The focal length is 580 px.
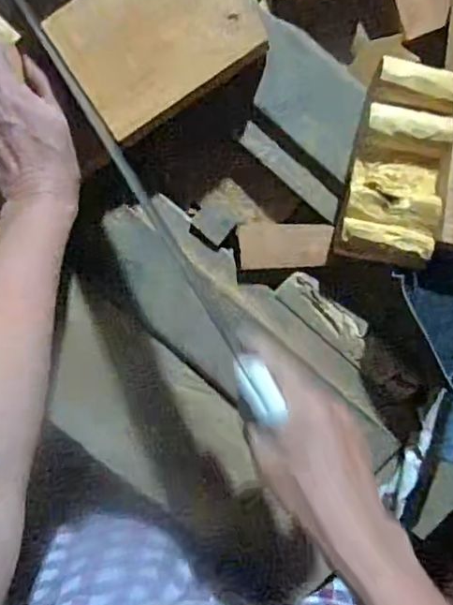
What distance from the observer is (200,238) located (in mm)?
496

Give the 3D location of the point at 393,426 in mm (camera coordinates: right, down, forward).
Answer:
(148, 109, 516)

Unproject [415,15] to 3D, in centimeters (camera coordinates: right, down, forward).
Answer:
(15.6, -23.8, 46.9)

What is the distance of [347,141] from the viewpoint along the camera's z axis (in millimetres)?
473

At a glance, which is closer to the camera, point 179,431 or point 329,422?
point 329,422

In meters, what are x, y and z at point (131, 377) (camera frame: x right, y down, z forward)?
(-0.085, 0.067, 0.529)

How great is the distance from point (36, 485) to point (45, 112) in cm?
42.3

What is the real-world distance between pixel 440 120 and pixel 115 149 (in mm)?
248

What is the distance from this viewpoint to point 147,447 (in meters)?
0.535

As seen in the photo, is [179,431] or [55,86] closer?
[55,86]

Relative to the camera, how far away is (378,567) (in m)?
0.335

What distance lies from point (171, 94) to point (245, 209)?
12.8cm

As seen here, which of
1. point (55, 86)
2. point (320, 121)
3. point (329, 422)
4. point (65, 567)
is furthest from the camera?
point (65, 567)

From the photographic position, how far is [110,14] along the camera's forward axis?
1.393ft

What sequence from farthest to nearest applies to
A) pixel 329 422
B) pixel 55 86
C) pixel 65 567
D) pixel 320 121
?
pixel 65 567, pixel 320 121, pixel 55 86, pixel 329 422

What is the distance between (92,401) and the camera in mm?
536

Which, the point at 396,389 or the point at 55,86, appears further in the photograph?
the point at 396,389

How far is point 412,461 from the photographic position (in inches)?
19.84

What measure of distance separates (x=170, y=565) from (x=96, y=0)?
459 millimetres

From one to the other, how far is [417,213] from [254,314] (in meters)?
0.157

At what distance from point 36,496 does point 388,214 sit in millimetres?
481

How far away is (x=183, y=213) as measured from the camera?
1.631 ft

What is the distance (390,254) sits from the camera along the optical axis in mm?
442
